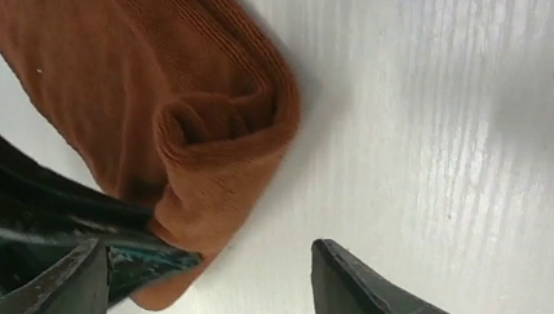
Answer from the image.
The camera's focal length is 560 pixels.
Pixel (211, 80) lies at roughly 22.9 centimetres from the camera.
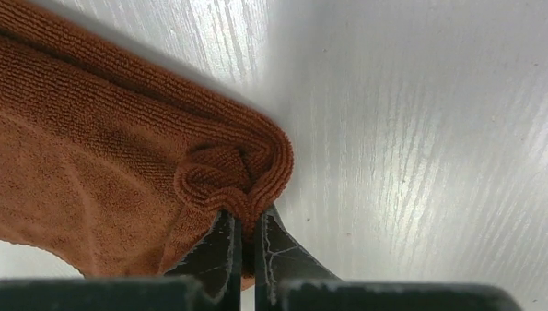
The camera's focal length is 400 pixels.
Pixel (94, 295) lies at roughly 3.3 centimetres from the camera.
